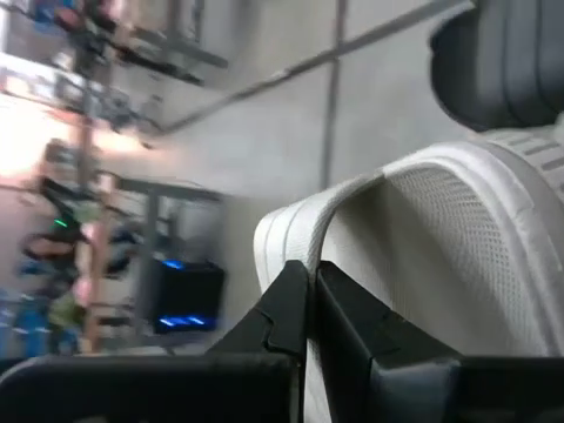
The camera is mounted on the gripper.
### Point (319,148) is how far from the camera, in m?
2.11 m

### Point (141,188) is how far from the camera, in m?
2.81 m

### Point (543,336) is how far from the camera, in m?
0.10 m

